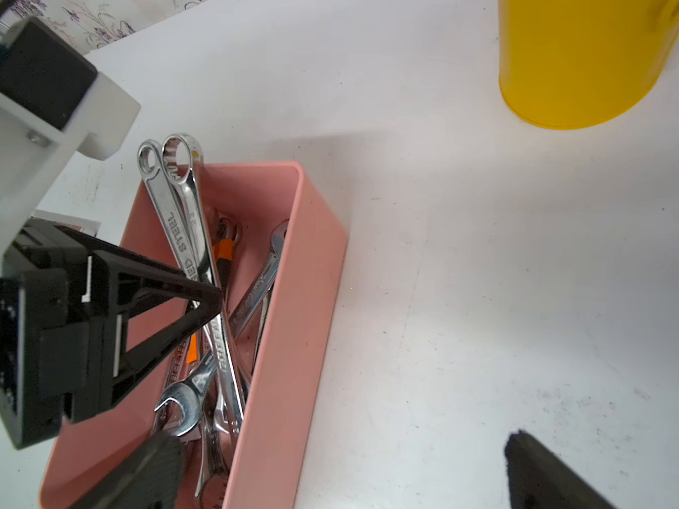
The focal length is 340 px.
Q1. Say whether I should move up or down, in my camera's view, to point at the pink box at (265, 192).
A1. up

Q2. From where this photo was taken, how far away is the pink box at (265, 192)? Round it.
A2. about 25 centimeters

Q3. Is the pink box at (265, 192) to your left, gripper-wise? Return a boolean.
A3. true

